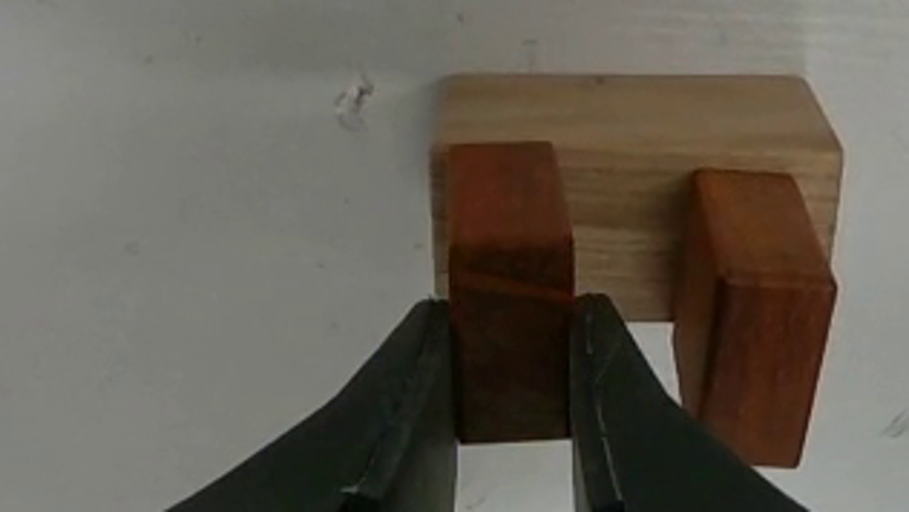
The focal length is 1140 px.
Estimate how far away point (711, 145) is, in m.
0.161
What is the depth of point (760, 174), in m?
0.159
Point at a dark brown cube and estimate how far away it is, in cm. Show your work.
Pixel: (504, 194)
Edges: (507, 146), (517, 439)
Apparent size = sqrt((517 - 507)^2 + (439 - 146)^2) = 293 px
Real size: about 3.9 cm
Depth = focal length * real size / apparent size = 1140 * 3.9 / 293 = 15.2 cm
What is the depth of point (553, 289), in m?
0.137
